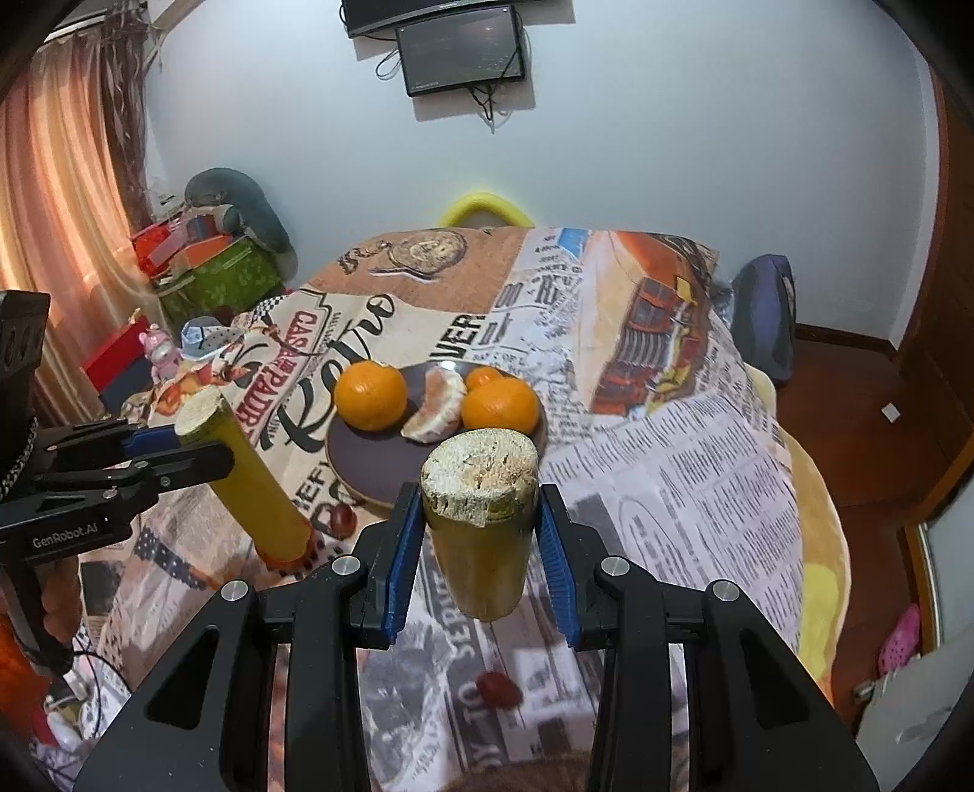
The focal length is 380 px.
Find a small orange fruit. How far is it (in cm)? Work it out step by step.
Pixel: (370, 392)
Endpoints: (360, 430), (380, 364)
Apparent span = sqrt((380 - 360)^2 + (430 - 364)^2) = 69 px
Real span ≈ 6.1 cm
Depth = focal length * real span / apparent span = 380 * 6.1 / 69 = 33.6 cm
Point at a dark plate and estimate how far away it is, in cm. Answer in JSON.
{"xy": [373, 463], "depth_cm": 31.2}
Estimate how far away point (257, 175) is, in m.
1.232
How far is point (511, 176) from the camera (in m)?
1.136
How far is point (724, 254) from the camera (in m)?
1.111
